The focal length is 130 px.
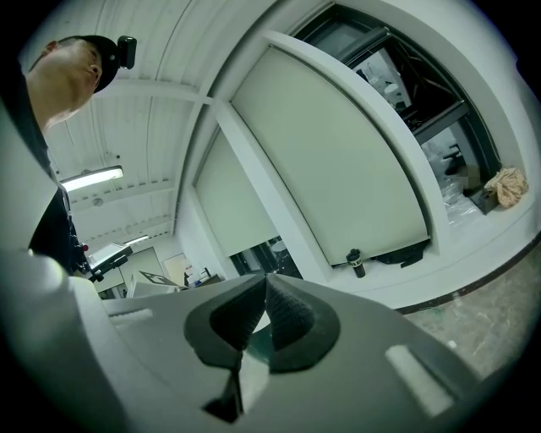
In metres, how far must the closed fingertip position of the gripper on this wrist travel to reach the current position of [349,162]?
0.780

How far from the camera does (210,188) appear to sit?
68.11 inches

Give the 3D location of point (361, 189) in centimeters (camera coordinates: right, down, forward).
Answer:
(51.7, -13.9, 63.1)

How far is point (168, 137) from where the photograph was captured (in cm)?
128.5

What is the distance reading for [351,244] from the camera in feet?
2.453

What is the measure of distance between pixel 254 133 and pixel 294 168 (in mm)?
511

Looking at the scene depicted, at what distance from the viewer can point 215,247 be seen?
194.5 cm

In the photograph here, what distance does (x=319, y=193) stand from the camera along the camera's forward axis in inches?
31.91

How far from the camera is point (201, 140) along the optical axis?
1.409 metres

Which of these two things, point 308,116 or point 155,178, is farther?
point 155,178

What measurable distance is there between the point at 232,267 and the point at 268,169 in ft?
5.600

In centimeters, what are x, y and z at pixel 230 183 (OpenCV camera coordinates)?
(-47.0, -36.0, 141.4)

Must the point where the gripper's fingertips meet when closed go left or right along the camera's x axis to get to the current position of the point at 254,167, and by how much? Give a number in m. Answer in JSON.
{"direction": "left", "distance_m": 0.126}

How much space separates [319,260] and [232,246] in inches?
49.66

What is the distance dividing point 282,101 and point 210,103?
90.9 centimetres

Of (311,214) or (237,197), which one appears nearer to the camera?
(311,214)

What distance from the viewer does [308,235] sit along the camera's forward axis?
90.9 cm

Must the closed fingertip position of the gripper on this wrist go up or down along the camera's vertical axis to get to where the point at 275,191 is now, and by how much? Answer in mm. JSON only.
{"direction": "up", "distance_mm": 215}

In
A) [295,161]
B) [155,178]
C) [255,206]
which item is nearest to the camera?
[295,161]

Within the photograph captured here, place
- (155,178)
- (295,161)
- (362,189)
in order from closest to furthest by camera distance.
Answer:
1. (362,189)
2. (295,161)
3. (155,178)

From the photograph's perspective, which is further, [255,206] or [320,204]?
[255,206]

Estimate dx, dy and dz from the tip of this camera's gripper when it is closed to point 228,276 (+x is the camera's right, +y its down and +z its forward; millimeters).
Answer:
(-671, 945, 1763)

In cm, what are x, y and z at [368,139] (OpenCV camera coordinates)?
(52.8, -40.0, 52.6)

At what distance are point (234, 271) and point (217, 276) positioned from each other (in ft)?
1.038

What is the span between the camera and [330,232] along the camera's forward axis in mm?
828

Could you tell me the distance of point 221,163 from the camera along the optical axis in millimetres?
1431

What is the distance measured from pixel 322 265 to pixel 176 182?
2.513 meters
